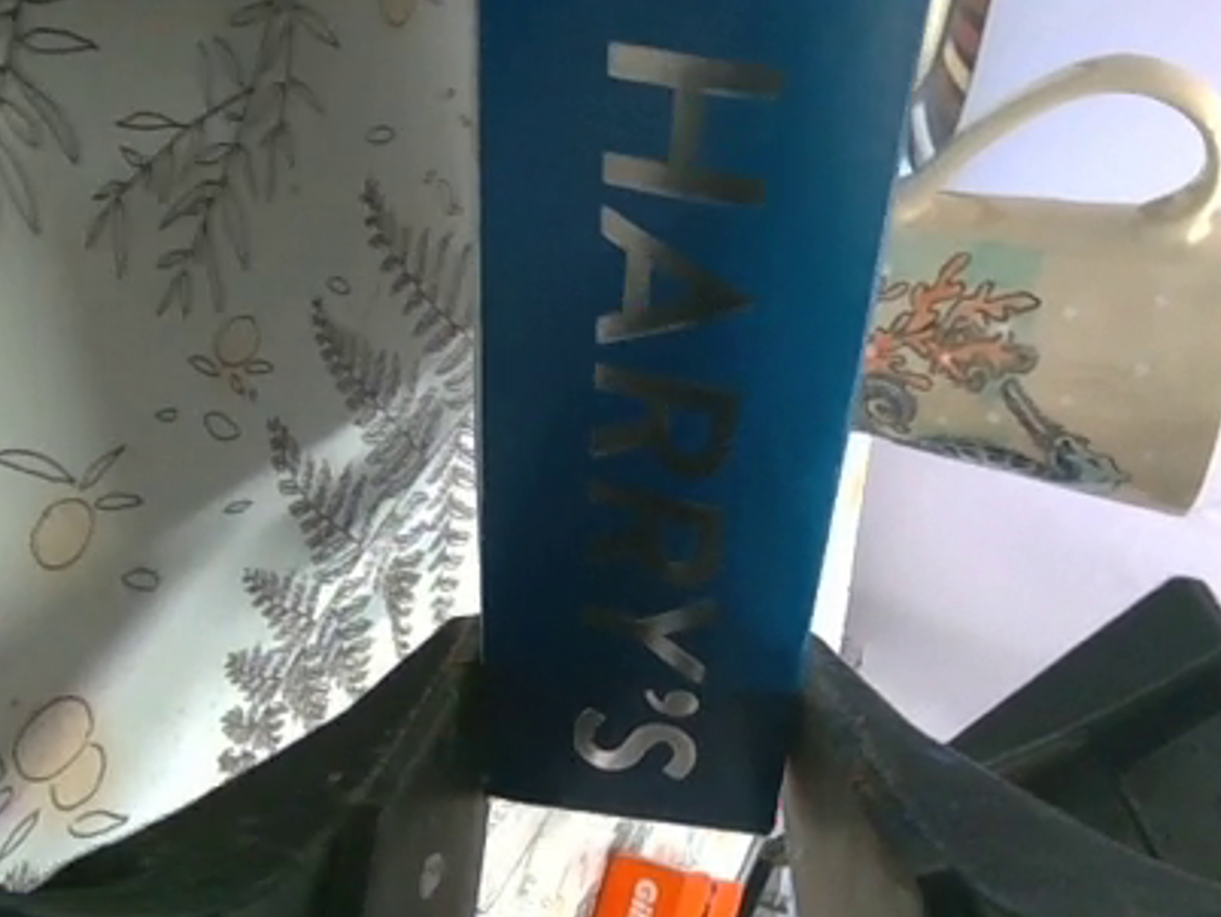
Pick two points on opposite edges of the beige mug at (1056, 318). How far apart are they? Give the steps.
Real span ≈ 11.8 cm
Opposite edges: (1025, 471), (1112, 55)
Apparent span = √((1112 - 1025)² + (471 - 55)²) = 425 px
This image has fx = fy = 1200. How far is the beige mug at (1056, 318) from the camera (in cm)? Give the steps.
Depth = focal length × real span / apparent span = 1200 × 11.8 / 425 = 33.3 cm
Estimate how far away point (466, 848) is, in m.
0.121
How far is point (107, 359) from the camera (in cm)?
13.1
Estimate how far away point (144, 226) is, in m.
0.132
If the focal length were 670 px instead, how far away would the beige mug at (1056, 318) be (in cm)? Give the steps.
Depth = focal length × real span / apparent span = 670 × 11.8 / 425 = 18.6 cm
